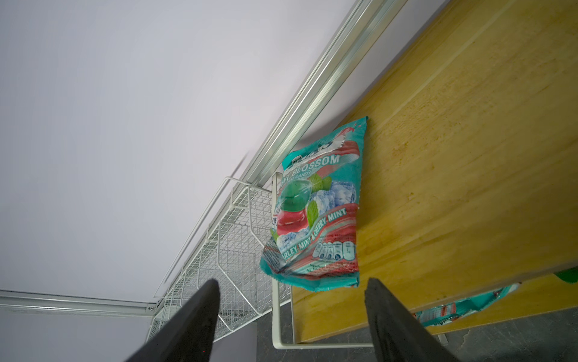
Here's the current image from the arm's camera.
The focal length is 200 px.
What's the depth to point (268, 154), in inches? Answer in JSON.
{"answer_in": 11.5}
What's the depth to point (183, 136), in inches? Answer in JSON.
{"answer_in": 11.6}
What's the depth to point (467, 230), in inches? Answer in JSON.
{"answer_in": 4.7}
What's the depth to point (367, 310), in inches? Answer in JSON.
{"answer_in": 3.5}
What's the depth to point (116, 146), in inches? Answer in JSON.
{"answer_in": 11.7}
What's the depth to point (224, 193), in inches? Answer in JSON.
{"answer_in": 14.8}
